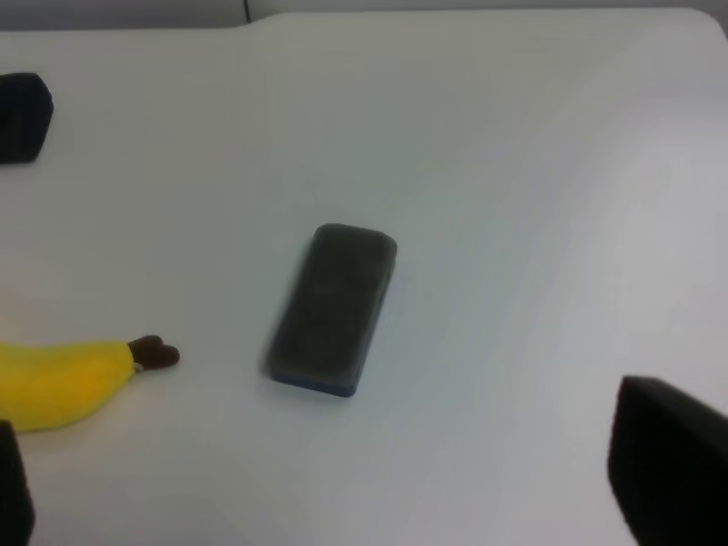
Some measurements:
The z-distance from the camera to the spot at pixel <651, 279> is 42.8 cm.
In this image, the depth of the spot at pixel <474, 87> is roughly 52.7 cm.
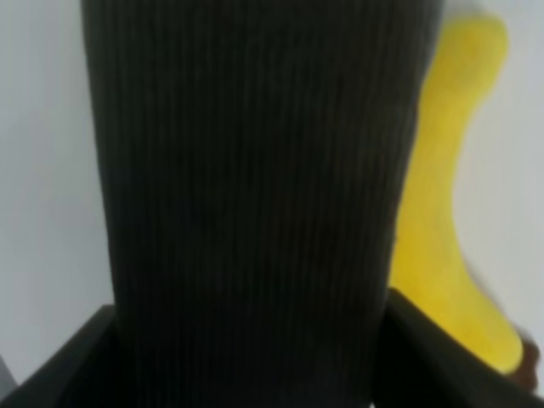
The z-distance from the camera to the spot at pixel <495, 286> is 26.2 cm.
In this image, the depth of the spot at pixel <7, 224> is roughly 24.6 cm.
